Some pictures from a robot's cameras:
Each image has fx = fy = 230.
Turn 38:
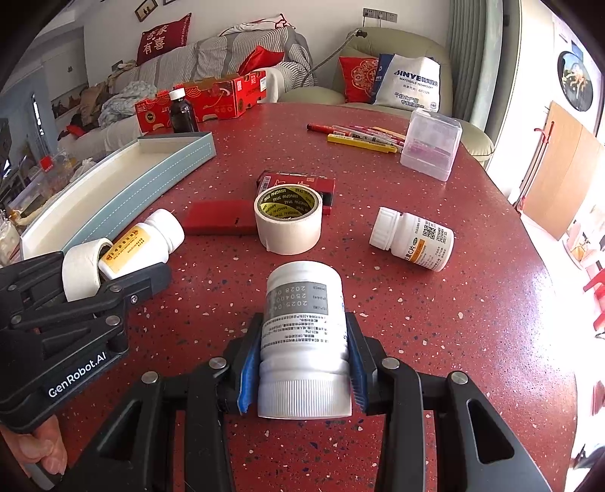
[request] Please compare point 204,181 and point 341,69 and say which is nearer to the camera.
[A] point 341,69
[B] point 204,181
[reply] B
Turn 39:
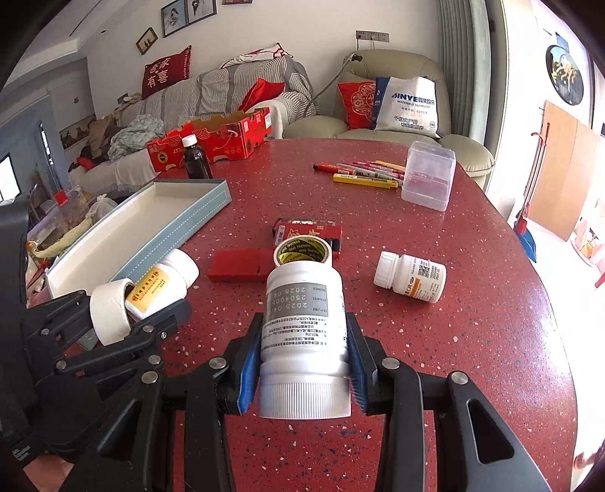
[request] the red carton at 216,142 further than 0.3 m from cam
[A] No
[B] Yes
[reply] B
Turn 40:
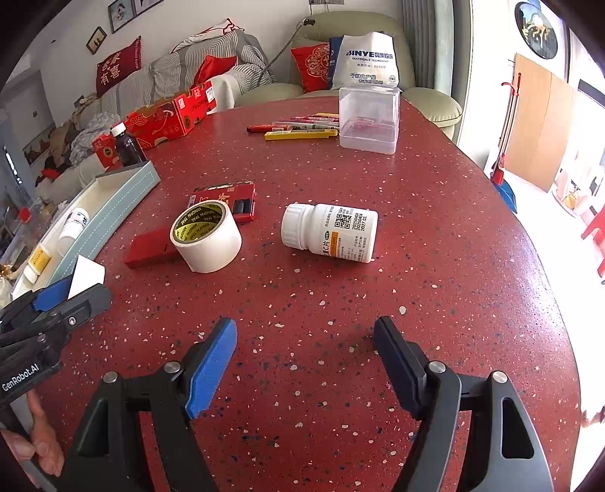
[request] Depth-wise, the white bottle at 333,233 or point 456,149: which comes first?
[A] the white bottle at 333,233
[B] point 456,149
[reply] A
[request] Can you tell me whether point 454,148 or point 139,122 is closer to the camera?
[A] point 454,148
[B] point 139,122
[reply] A
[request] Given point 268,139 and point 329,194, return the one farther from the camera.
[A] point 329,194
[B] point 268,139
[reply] B
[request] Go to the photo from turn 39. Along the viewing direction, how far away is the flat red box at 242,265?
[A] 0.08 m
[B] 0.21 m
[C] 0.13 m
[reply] B
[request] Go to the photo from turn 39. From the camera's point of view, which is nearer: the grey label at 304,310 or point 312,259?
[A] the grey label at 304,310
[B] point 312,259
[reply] A
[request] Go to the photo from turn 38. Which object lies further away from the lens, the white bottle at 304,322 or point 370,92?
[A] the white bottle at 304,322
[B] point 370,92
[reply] B
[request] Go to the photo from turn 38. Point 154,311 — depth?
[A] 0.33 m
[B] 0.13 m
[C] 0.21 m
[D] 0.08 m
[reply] B
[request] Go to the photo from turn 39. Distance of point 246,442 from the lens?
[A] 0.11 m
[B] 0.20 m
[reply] A
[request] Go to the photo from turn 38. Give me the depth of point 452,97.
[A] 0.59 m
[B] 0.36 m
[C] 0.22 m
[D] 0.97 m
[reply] D
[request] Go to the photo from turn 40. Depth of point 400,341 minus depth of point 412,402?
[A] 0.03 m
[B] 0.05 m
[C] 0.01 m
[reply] A
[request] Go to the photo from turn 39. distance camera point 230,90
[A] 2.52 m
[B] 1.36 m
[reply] B
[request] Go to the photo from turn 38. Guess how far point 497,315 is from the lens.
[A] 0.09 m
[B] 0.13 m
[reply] B
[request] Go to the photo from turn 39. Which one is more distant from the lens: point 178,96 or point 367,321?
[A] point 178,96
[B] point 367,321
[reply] A
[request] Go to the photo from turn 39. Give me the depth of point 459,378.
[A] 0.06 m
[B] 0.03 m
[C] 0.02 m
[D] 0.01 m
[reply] A
